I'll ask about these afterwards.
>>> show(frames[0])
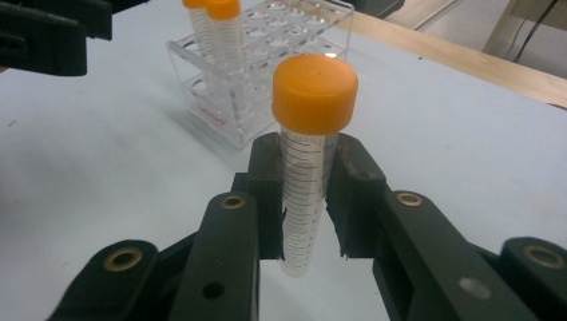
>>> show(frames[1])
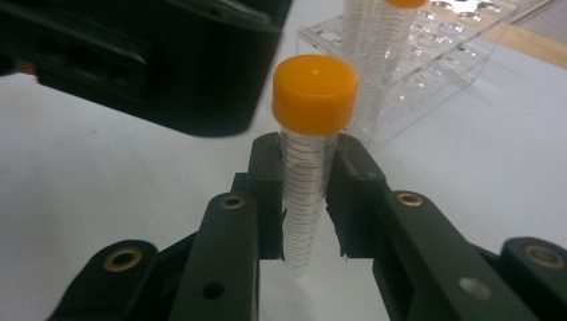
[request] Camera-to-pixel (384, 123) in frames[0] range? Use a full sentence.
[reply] Looking through the camera, pixel (384, 123) in frames[0] is about 27.4 centimeters away.
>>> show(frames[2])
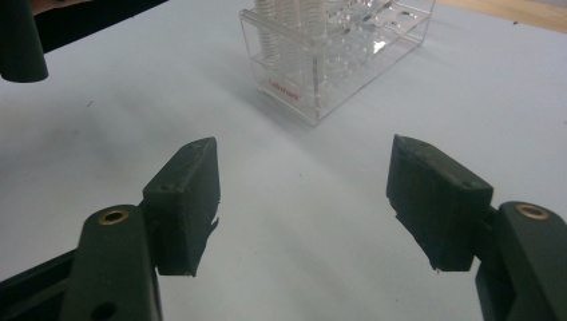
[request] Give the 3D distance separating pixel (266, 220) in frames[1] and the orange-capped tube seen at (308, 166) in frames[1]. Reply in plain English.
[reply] Straight-line distance, pixel (266, 220) in frames[1] to the orange-capped tube seen at (308, 166) in frames[1]: 1.8 centimeters.
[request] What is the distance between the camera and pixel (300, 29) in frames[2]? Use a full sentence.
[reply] The camera sees pixel (300, 29) in frames[2] at a depth of 20.2 centimeters.
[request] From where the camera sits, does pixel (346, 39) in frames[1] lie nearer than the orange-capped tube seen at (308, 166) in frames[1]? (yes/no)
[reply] No
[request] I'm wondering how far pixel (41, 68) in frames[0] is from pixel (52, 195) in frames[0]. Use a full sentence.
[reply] Pixel (52, 195) in frames[0] and pixel (41, 68) in frames[0] are 14.7 centimeters apart.
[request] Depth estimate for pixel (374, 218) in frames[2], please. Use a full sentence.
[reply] Pixel (374, 218) in frames[2] lies at roughly 18.4 centimeters from the camera.
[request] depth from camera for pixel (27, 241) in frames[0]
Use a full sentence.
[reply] The distance between the lens and pixel (27, 241) in frames[0] is 20.5 centimeters.
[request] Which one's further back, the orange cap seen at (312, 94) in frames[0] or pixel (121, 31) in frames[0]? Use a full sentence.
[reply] Of the orange cap seen at (312, 94) in frames[0] and pixel (121, 31) in frames[0], the one with the larger depth is pixel (121, 31) in frames[0].
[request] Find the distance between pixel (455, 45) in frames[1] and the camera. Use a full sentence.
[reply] Judging by eye, pixel (455, 45) in frames[1] is 19.2 centimeters from the camera.
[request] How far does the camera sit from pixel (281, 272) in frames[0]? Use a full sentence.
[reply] The image puts pixel (281, 272) in frames[0] at a depth of 18.8 centimeters.
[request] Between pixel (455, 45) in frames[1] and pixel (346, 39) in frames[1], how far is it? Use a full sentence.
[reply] Pixel (346, 39) in frames[1] and pixel (455, 45) in frames[1] are 7.3 centimeters apart.
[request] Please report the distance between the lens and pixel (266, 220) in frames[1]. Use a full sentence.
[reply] Along the camera's viewing axis, pixel (266, 220) in frames[1] is 7.4 centimeters out.
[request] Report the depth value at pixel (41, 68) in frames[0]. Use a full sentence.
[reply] Pixel (41, 68) in frames[0] lies at roughly 12.4 centimeters from the camera.
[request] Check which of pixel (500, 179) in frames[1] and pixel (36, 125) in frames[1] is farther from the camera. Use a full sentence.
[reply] Out of pixel (500, 179) in frames[1] and pixel (36, 125) in frames[1], the one further from the camera is pixel (36, 125) in frames[1].
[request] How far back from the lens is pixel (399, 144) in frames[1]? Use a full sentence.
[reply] The distance between the lens and pixel (399, 144) in frames[1] is 22.9 centimeters.
